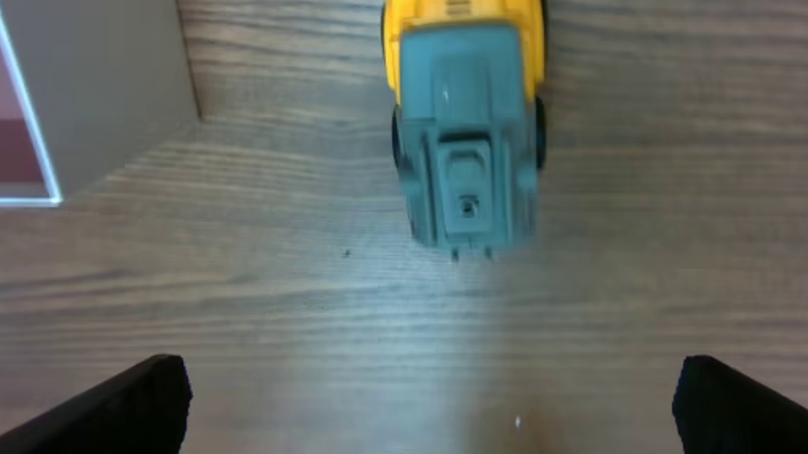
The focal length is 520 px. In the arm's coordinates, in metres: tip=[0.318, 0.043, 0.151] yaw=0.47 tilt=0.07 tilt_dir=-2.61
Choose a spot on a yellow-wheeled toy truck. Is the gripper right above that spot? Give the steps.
Yellow-wheeled toy truck: pixel (465, 11)
Spot straight below the gripper: (443, 193)
Offset right in the picture ≈ 0.005 m
Offset up in the picture ≈ 0.056 m
Picture right, in the arm's axes = (cos(yaw), sin(yaw)) = (cos(0.47), sin(0.47)) = (0.892, 0.453)
Picture up, in the arm's axes = (-sin(yaw), cos(yaw)) = (-0.453, 0.892)
Move = offset right * picture right + offset up * picture up = 0.005 * (0.892, 0.453) + 0.056 * (-0.453, 0.892) = (-0.021, 0.052) m
New position = tip + move = (0.318, 0.043) + (-0.021, 0.052) = (0.297, 0.095) m
Length of the move = sqrt((-0.021)^2 + 0.052^2) = 0.056 m
Lined up (within 0.02 m)? 0.056 >= 0.02, so no
